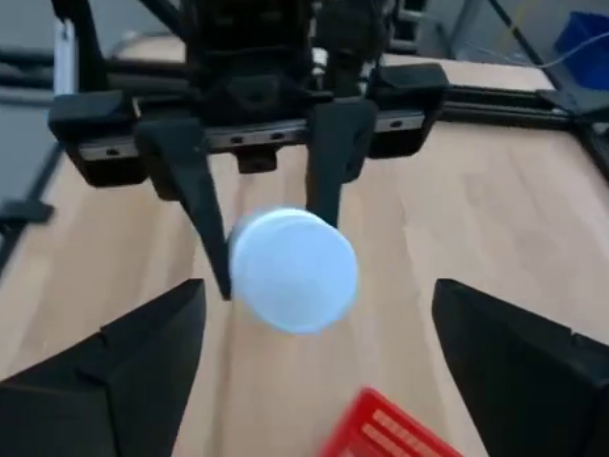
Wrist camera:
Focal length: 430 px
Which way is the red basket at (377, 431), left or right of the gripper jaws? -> right
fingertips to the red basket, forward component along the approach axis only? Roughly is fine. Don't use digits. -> sixteen centimetres
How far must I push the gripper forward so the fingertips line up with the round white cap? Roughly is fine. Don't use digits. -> two centimetres
